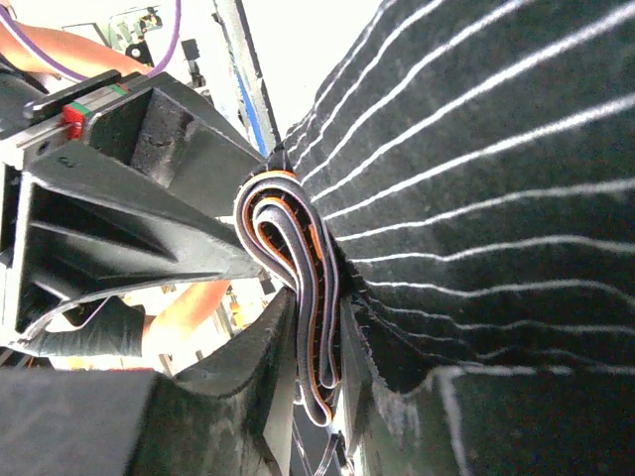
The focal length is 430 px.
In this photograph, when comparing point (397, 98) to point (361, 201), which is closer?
point (397, 98)

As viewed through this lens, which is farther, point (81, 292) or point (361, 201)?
point (81, 292)

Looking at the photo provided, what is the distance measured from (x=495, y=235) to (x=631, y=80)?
30 millimetres

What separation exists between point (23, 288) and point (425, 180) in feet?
0.539

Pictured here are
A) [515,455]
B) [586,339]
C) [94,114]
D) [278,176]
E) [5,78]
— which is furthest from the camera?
[5,78]

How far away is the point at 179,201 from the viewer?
0.150 metres

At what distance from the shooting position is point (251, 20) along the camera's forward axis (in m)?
0.191

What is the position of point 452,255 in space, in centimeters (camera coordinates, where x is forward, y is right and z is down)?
(7.8, 2.5, 0.3)

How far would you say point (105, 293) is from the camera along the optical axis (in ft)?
0.558

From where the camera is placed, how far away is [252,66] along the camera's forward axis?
0.234 meters

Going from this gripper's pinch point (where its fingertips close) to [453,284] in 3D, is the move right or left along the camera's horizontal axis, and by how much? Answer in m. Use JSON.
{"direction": "right", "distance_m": 0.025}

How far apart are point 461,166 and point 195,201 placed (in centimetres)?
16.1

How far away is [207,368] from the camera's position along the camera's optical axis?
0.078m

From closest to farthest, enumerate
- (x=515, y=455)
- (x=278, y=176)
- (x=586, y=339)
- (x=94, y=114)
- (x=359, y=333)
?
(x=515, y=455) < (x=586, y=339) < (x=359, y=333) < (x=278, y=176) < (x=94, y=114)

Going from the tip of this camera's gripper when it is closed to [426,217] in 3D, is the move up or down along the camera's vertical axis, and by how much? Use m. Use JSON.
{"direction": "up", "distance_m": 0.024}

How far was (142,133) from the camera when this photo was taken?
19.3cm

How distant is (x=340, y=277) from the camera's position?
5.10 inches

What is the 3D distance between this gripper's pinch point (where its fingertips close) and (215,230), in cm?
4.3

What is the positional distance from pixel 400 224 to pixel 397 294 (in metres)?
0.022

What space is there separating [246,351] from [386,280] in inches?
1.52

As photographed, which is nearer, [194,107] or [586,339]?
[586,339]

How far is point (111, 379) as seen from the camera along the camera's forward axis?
0.113 ft

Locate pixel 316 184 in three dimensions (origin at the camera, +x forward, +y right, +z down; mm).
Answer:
(116, 0, -14)

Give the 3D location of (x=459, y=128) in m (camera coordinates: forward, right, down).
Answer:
(0.062, 0.021, -0.016)

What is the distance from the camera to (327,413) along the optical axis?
0.442ft

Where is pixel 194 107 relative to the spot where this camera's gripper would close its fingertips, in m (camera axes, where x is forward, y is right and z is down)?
(0.037, -0.054, -0.076)

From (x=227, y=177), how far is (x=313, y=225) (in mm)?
82
